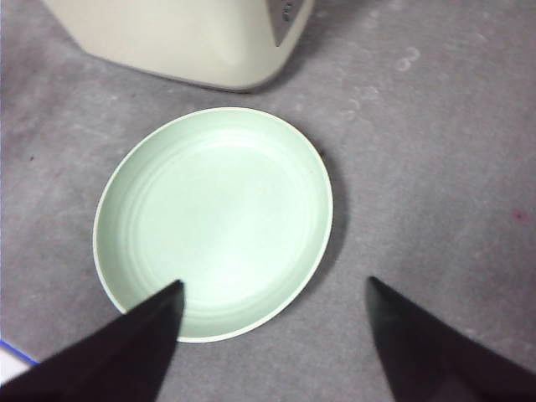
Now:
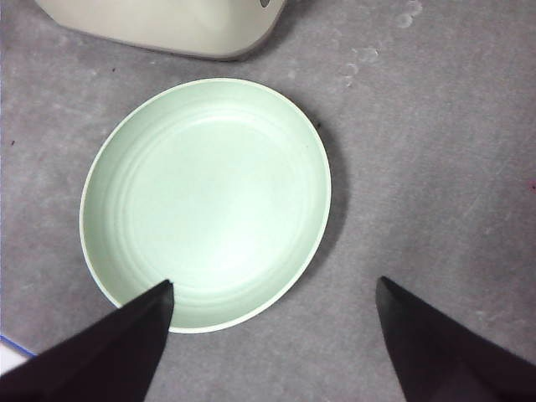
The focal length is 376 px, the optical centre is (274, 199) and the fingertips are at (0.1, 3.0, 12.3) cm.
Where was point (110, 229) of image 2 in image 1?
[121, 243]
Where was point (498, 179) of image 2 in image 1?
[486, 208]
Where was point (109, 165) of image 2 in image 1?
[124, 182]
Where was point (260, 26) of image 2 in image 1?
[272, 63]
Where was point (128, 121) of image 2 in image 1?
[145, 143]
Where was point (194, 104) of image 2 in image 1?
[208, 129]
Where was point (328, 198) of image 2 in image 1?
[330, 220]
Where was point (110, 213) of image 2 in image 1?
[122, 227]
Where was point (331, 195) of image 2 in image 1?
[332, 217]
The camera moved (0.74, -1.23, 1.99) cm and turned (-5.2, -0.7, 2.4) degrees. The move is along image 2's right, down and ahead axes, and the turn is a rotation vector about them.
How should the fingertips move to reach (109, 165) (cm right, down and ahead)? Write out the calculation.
Match in image 1: (124, 182)
Lens distortion: small
With the camera's turn undone = (124, 182) rotated by (5.2, 0.7, -2.4) degrees = (127, 154)
Disparity in x = 127 - 109 = 18 px
Pixels from centre = 127 - 274 = -147 px
Depth = (focal length * move right - pixels from centre * move ahead) / disparity = (376 * 0.74 - (-147) * 1.99) / 18 = (278.24 - (-292.53)) / 18 = 570.77 / 18 = 31.7 cm
Right of the camera = (x - centre x) * depth / focal length = (109 - 274) * 31.7 / 376 = -13.9 cm
Down from the camera = (y - centre y) * depth / focal length = (165 - 199) * 31.7 / 376 = -2.9 cm
From the fingertips = (right, down, depth) - fingertips = (-13.9, -2.9, 31.7) - (0.1, 3.0, 12.3) = (-14.0, -5.9, 19.4) cm
Would the fingertips close on that exact spot? no
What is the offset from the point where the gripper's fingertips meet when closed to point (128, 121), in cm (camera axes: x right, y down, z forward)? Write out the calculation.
Match in image 1: (145, 143)
Lens distortion: small
With the camera's turn undone = (145, 143) rotated by (5.2, 0.7, -2.4) degrees = (145, 113)
Disparity in x = 145 - 128 = 17 px
Pixels from centre = 145 - 274 = -129 px
Depth = (focal length * move right - pixels from centre * move ahead) / disparity = (376 * 0.74 - (-129) * 1.99) / 17 = (278.24 - (-256.71)) / 17 = 534.95 / 17 = 31.5 cm
Right of the camera = (x - centre x) * depth / focal length = (128 - 274) * 31.5 / 376 = -12.2 cm
Down from the camera = (y - centre y) * depth / focal length = (121 - 199) * 31.5 / 376 = -6.5 cm
From the fingertips = (right, down, depth) - fingertips = (-12.2, -6.5, 31.5) - (0.1, 3.0, 12.3) = (-12.3, -9.5, 19.2) cm
Would the fingertips close on that exact spot? no
